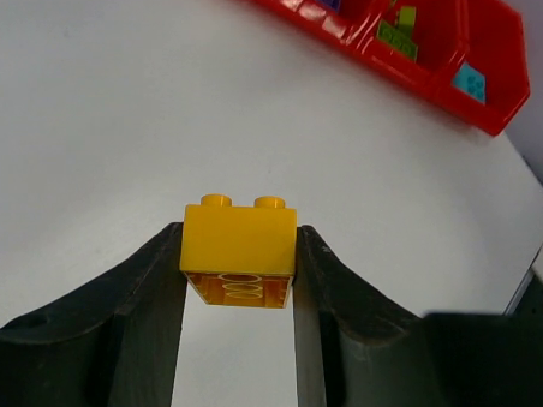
* **the table located at column 54, row 66 depth estimate:** 36.1 cm
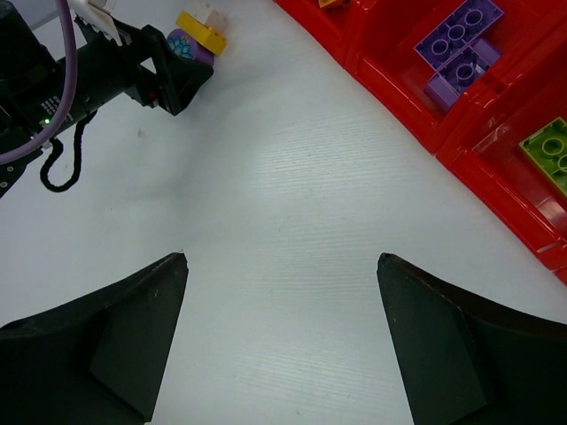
* **the lime green brick located at column 554, row 150 depth estimate:** 25.5 cm
